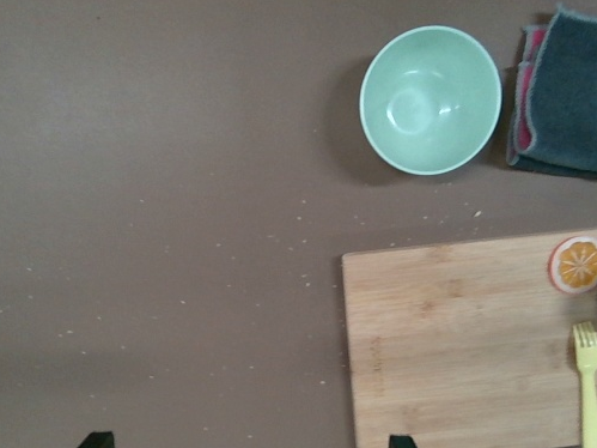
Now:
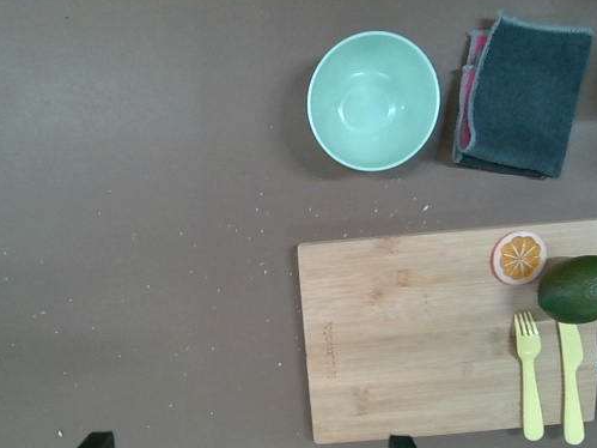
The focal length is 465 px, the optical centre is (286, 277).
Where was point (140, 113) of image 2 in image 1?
[175, 117]
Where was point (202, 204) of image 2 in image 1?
[241, 213]
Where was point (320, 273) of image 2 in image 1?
[367, 285]
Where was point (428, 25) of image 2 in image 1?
[481, 21]
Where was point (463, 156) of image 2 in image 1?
[520, 158]
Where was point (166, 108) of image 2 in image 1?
[203, 112]
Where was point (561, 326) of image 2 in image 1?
out of view
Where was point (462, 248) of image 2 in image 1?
[517, 255]
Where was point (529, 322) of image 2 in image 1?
[589, 333]
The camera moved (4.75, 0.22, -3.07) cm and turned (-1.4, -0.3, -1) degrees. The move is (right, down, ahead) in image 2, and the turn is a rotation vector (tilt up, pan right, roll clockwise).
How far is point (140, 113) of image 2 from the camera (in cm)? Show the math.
Same point in image 1: (175, 117)
Lens distortion: small
Corrected for the turn = (175, 117) rotated by (1.4, 0.3, 1) degrees = (180, 102)
Shift in x = 180 - 140 = 40 px
Pixels from centre = 180 - 286 = -106 px
Depth = (focal length * move right - pixels from centre * move ahead) / shift = (465 * 4.75 - (-106) * (-3.07)) / 40 = (2208.75 - 325.42) / 40 = 1883.33 / 40 = 47.1 cm
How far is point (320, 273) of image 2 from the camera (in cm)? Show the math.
Same point in image 1: (367, 285)
Lens distortion: small
Corrected for the turn = (367, 285) rotated by (1.4, 0.3, 1) degrees = (369, 275)
Shift in x = 369 - 320 = 49 px
Pixels from centre = 369 - 286 = 83 px
Depth = (focal length * move right - pixels from centre * move ahead) / shift = (465 * 4.75 - 83 * (-3.07)) / 49 = (2208.75 - (-254.81)) / 49 = 2463.56 / 49 = 50.3 cm
